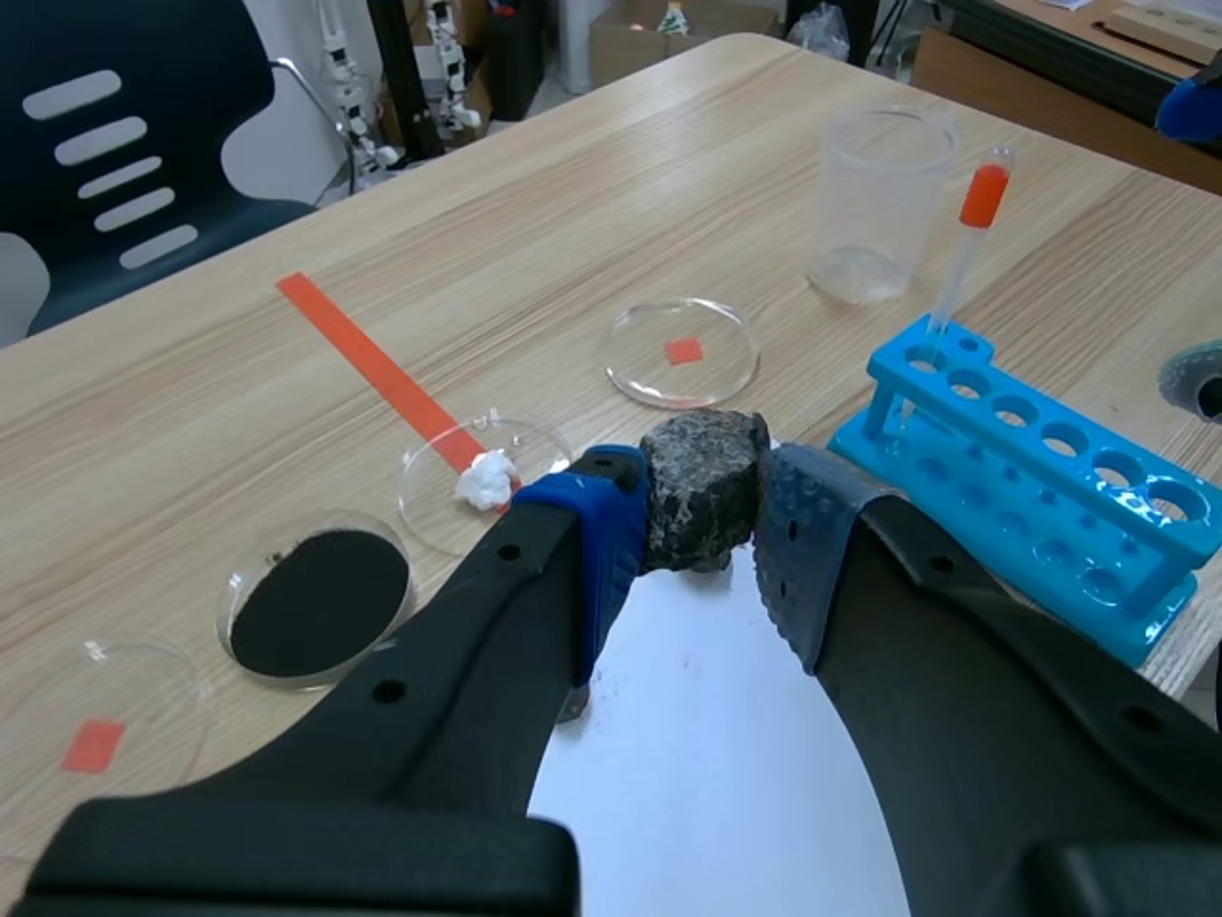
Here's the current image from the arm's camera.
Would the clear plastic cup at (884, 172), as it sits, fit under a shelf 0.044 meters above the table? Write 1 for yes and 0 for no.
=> 0
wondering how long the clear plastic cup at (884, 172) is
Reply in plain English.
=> About 0.112 meters.
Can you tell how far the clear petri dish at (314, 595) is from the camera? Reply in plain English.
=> 0.344 meters.
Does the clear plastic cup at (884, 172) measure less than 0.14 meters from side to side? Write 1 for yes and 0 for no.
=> 1
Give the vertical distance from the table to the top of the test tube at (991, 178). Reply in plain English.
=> It reaches 0.157 meters.
